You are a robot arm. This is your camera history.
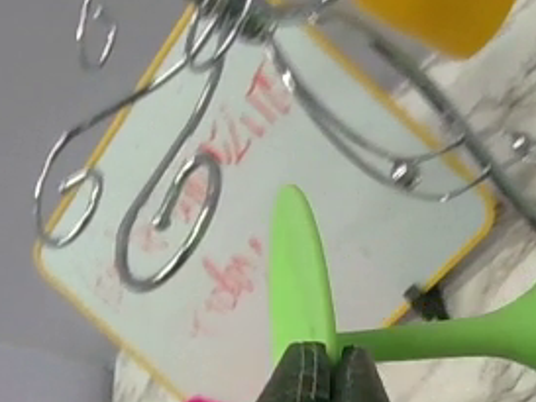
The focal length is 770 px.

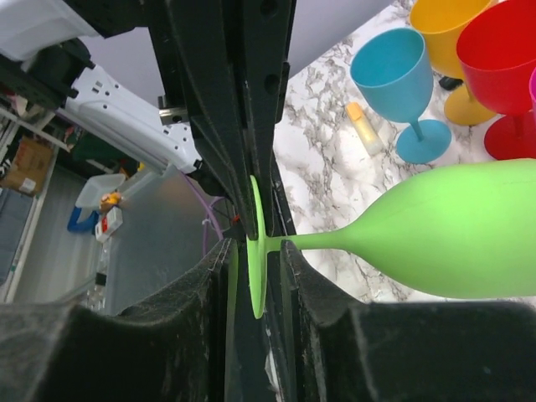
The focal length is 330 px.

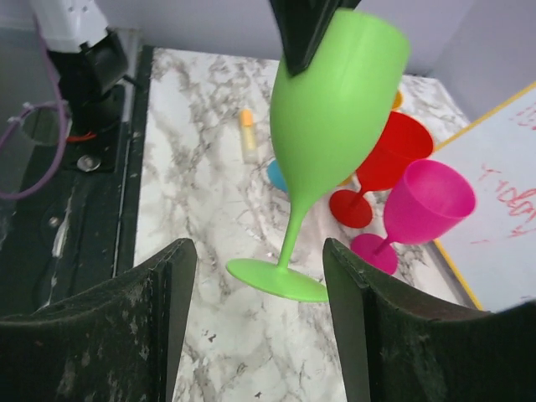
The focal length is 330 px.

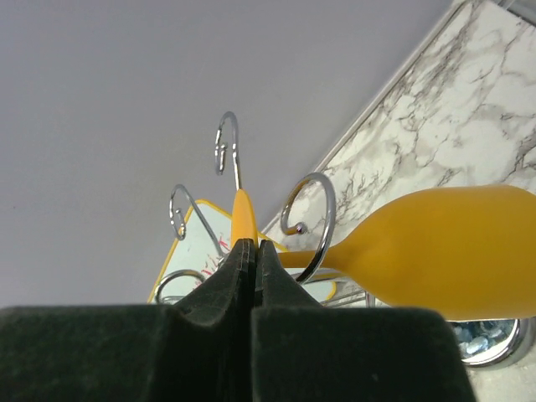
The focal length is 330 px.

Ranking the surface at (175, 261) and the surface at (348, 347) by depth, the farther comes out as the surface at (175, 261).
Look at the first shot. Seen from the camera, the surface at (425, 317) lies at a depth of 58.9 cm.
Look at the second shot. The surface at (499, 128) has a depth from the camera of 41.4 cm.
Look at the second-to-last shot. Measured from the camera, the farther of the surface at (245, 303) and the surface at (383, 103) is the surface at (245, 303).
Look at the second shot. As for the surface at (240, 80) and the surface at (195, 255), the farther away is the surface at (195, 255).
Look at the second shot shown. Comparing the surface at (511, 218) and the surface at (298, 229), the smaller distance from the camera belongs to the surface at (511, 218).
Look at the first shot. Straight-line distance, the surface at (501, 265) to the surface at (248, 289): 21.4 cm.
